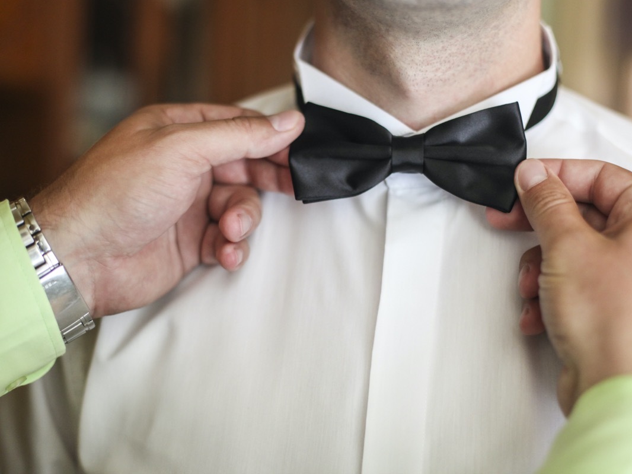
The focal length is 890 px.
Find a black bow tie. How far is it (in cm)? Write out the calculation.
Location: (430, 152)
Opposite edges: (289, 156), (526, 150)
Size in pixels = sqrt((526 - 289)^2 + (156 - 150)^2) = 237 px
Real size: about 11.2 cm
Depth = focal length * real size / size in pixels = 890 * 11.2 / 237 = 42.1 cm
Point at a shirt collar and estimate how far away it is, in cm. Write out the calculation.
Location: (366, 109)
Opposite edges: (302, 89), (552, 88)
Size in pixels = sqrt((552 - 302)^2 + (89 - 88)^2) = 250 px
Real size: about 13.0 cm
Depth = focal length * real size / size in pixels = 890 * 13.0 / 250 = 46.3 cm
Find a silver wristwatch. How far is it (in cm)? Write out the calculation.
Location: (53, 276)
Opposite edges: (15, 201), (81, 334)
Size in pixels = sqrt((81 - 15)^2 + (334 - 201)^2) = 148 px
Real size: about 7.2 cm
Depth = focal length * real size / size in pixels = 890 * 7.2 / 148 = 43.3 cm
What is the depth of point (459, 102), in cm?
46.0
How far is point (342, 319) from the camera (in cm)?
43.0
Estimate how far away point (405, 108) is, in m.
0.46
